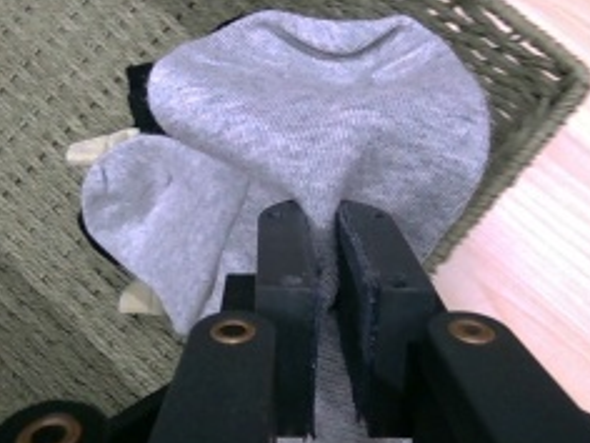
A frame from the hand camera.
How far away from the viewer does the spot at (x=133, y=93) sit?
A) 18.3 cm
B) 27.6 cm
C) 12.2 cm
B

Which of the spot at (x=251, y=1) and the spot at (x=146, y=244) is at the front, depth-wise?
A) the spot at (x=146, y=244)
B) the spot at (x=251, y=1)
A

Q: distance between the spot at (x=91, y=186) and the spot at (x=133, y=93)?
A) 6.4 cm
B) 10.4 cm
A

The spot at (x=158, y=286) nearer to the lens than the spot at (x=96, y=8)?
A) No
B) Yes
B

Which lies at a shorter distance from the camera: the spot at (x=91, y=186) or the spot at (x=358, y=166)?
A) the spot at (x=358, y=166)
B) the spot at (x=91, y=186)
A

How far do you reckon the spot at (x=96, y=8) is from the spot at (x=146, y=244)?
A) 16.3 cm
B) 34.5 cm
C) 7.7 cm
A

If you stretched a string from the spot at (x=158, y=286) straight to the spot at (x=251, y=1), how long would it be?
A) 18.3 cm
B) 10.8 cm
A

